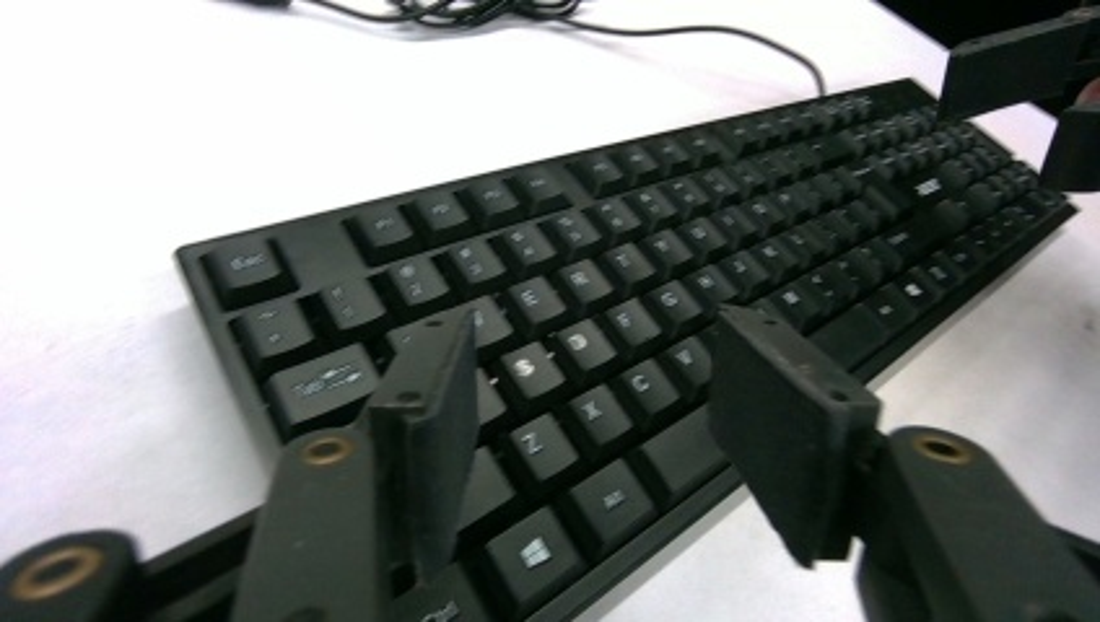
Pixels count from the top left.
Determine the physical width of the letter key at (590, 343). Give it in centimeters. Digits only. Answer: 1.6
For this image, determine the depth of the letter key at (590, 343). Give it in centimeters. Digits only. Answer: 16.1
